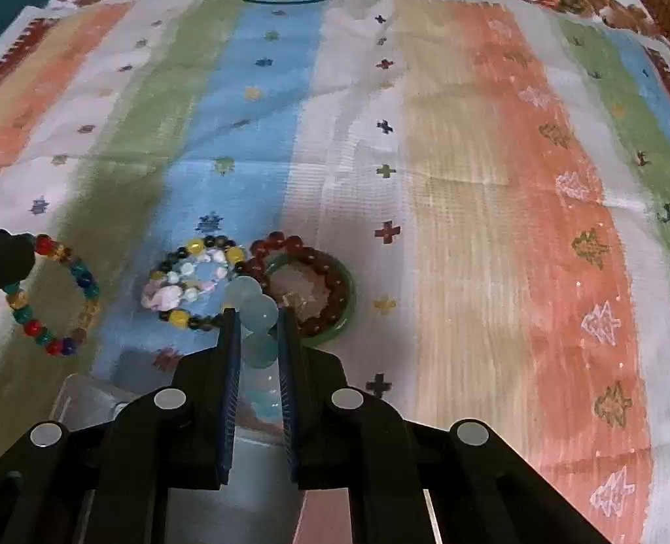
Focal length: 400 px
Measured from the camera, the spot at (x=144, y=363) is 25.4 centimeters away.
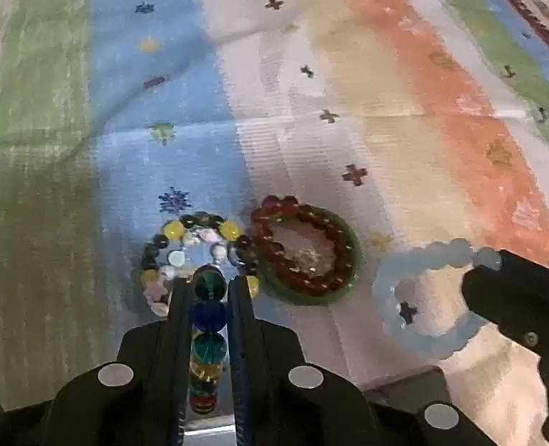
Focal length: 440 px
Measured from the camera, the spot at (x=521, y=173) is 41.6 centimeters away.
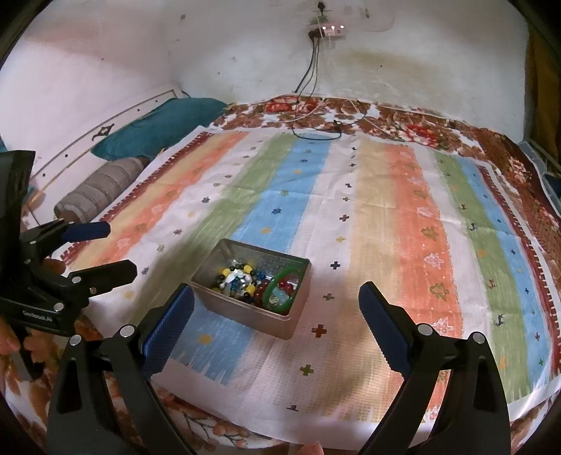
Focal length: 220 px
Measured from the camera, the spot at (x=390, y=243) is 35.8 centimeters away.
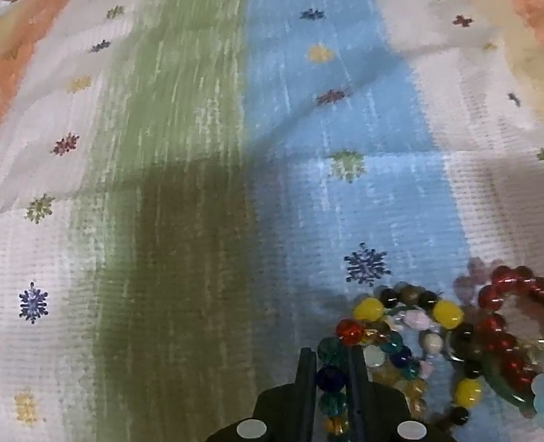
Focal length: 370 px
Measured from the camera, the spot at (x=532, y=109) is 22.5 centimeters away.
